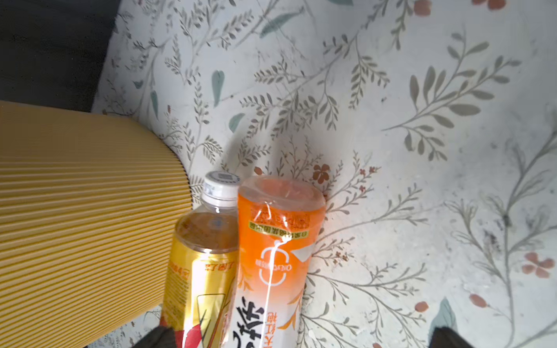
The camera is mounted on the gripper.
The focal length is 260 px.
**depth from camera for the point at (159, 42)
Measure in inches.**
12.4 in

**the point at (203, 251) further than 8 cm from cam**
yes

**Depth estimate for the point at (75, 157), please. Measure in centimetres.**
23.7 cm

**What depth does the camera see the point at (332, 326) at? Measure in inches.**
7.7 in

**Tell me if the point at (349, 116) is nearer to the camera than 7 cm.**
no

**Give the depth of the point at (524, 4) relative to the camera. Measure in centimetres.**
11.3 cm

